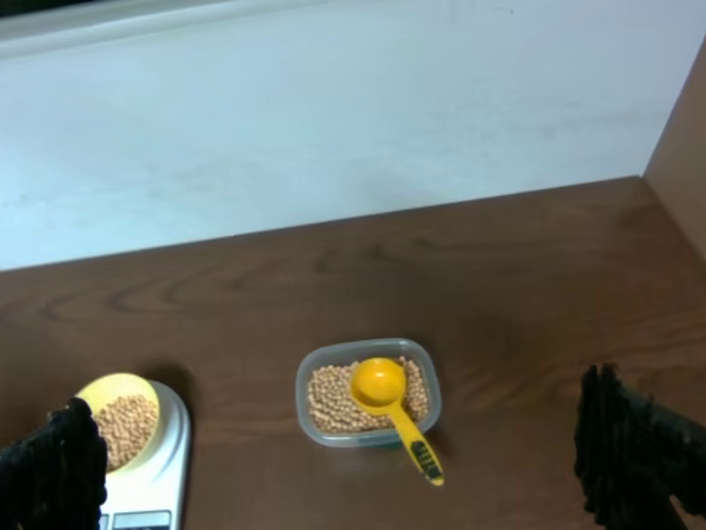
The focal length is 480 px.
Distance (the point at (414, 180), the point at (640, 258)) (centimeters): 35.2
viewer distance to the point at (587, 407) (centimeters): 8.9
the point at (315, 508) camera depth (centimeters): 53.7
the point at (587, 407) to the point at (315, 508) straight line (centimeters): 52.0
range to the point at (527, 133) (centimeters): 73.8
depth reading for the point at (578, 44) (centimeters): 64.2
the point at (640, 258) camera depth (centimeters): 72.4
